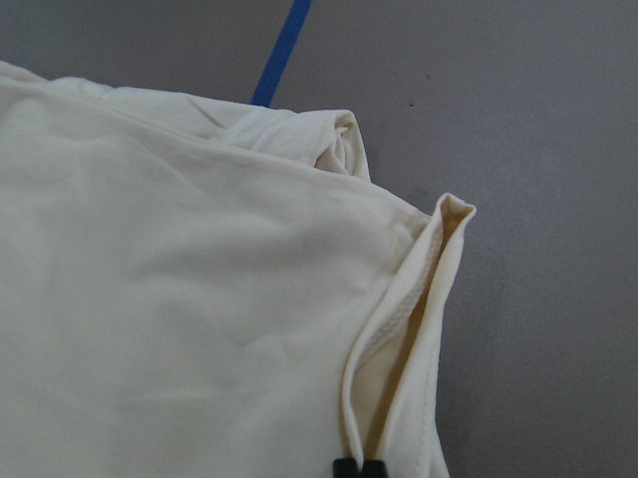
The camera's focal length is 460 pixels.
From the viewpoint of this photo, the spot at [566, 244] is 0.21 metres away.
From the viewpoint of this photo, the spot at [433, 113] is 0.24 metres away.
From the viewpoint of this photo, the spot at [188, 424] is 0.17 metres away.
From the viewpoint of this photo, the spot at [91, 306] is 0.18 metres away.
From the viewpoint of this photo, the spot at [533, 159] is 0.23 metres away.
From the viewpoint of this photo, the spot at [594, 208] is 0.22 metres away.
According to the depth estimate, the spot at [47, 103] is 0.20 metres from the camera.
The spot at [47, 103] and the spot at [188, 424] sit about 0.15 metres from each other.
